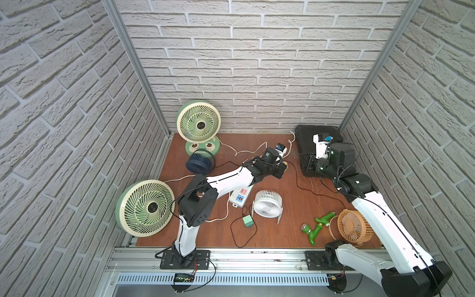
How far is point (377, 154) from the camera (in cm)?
90.3
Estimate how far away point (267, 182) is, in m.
0.997
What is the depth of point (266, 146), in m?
0.972
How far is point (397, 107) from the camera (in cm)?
78.9
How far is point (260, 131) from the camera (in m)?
1.264
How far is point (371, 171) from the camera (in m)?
0.948
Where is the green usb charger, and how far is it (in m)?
(248, 218), 0.850 m
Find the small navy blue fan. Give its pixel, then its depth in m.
(197, 164), 0.920 m
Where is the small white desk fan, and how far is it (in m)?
(268, 203), 0.787 m
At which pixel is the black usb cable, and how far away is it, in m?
(242, 217), 0.849 m
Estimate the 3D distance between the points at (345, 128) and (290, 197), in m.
0.639
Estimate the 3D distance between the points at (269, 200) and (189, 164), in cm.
46.3
